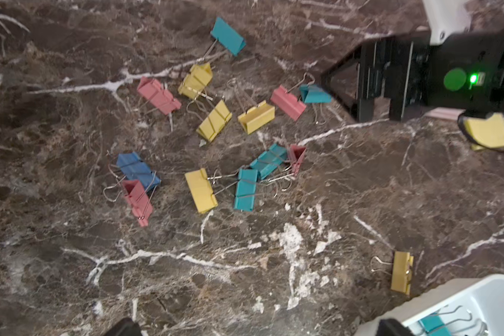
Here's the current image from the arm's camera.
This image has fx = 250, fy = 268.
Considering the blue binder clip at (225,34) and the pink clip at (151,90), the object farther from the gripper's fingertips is the blue binder clip.
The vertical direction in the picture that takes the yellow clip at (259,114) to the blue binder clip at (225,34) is up.
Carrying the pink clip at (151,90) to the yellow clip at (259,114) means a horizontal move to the right in the frame.
